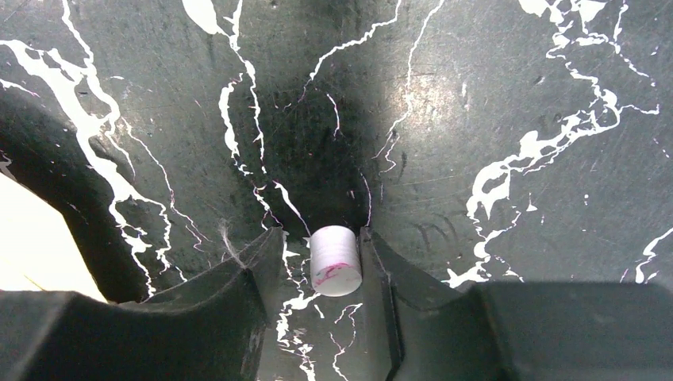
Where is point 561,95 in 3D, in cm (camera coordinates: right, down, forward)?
(7.9, -3.5, 12.1)

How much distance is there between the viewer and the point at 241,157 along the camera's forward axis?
0.131m

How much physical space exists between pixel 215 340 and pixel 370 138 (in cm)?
8.8

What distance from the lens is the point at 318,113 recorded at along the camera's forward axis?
0.123 meters

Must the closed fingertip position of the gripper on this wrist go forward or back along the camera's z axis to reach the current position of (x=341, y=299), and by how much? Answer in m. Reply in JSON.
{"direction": "forward", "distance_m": 0.027}

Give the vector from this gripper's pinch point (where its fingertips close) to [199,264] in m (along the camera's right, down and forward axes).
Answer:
(-0.057, 0.016, 0.012)

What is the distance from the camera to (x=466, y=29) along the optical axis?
4.27 inches

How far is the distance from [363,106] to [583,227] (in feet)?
0.380

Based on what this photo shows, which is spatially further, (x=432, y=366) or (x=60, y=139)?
(x=60, y=139)

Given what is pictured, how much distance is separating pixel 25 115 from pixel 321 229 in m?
0.116

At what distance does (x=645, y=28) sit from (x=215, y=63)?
0.456ft

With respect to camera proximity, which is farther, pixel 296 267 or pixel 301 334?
pixel 301 334

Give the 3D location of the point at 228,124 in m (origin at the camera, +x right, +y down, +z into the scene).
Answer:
(-0.039, -0.025, 0.124)

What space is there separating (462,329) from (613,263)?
17.6 centimetres

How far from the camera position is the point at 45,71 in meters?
0.113

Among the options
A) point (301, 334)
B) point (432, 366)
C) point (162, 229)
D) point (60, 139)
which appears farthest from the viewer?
point (301, 334)

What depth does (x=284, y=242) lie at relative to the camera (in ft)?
0.508

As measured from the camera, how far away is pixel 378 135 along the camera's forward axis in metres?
0.128

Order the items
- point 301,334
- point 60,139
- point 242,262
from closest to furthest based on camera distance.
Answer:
1. point 242,262
2. point 60,139
3. point 301,334

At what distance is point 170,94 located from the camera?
0.387 ft

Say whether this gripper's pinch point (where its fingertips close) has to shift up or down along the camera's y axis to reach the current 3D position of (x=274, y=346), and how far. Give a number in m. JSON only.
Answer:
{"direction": "down", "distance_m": 0.070}

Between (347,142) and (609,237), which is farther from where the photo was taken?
(609,237)

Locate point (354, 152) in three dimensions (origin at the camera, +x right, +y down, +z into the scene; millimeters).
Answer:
(7, -16, 131)

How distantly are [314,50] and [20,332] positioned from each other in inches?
4.02

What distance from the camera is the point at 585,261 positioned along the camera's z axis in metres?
0.165

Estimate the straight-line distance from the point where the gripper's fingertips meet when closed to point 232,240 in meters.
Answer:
0.039

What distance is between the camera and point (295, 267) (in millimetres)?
163
